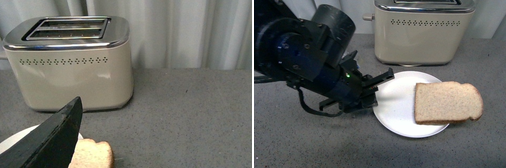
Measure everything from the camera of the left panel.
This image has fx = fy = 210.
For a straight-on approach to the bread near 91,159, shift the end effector 9.1 cm to the left and 22.1 cm down.
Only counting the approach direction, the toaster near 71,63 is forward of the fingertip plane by 26.9 cm.
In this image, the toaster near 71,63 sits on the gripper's left.
